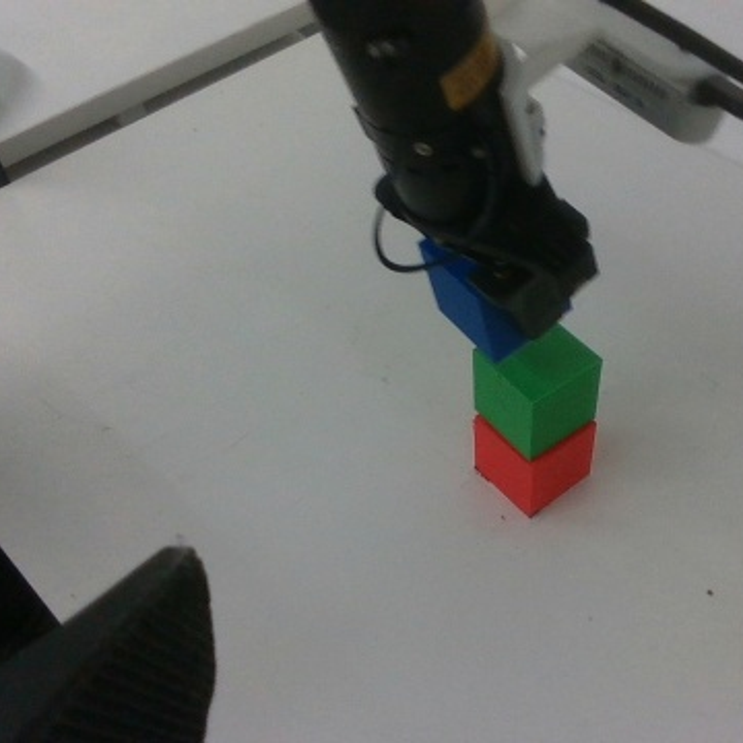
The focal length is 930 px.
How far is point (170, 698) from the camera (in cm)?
10.2
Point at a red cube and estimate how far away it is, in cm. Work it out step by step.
Location: (533, 481)
Opposite edges: (475, 464), (588, 471)
Apparent span = √((588 − 475)² + (471 − 464)²) = 113 px
Real span ≈ 6.8 cm
Depth = focal length × real span ÷ apparent span = 930 × 6.8 ÷ 113 = 56.0 cm
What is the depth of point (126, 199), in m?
0.755
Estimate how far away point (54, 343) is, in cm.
65.3
